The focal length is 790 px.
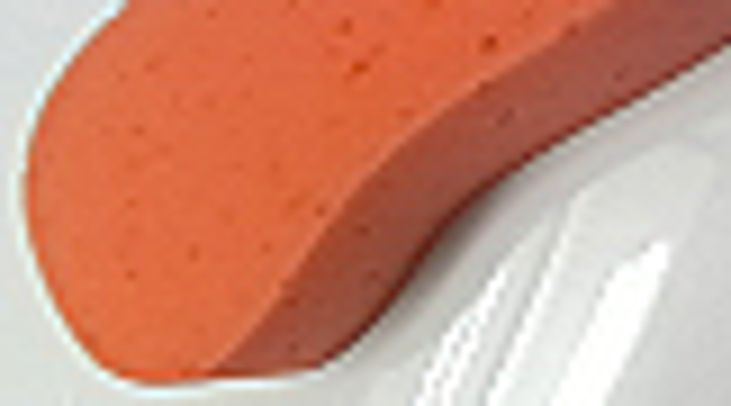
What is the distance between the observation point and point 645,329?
228 mm

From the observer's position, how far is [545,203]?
0.783ft

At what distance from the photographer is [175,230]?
0.21m

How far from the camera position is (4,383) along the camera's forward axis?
0.37 meters

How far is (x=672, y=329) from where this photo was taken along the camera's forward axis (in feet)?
0.73

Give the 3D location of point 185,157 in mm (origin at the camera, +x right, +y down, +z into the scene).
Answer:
(-50, -13, 215)

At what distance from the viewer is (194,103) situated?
21.5cm

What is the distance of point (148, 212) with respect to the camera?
0.22 meters

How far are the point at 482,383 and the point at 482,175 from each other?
0.07 m

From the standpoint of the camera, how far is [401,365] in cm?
26.0

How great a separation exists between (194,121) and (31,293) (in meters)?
0.22

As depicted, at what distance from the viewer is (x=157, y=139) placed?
22.0cm

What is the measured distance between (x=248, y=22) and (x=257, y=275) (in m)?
0.07

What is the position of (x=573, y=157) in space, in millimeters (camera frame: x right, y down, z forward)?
(55, -11, 234)

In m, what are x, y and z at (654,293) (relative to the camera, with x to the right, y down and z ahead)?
(0.074, 0.025, 0.228)
